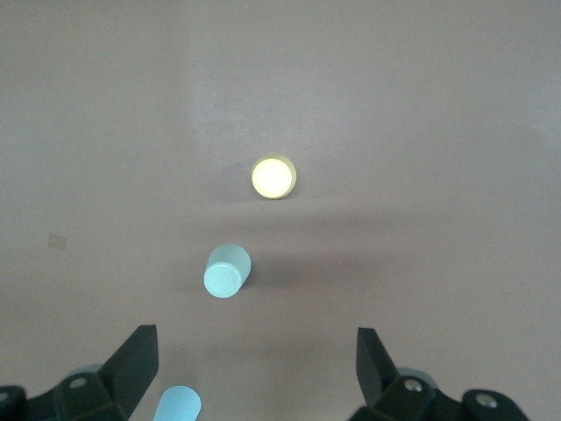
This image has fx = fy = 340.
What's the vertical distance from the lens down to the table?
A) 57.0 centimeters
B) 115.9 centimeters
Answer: A
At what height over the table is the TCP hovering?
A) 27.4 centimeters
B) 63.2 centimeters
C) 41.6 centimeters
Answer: C
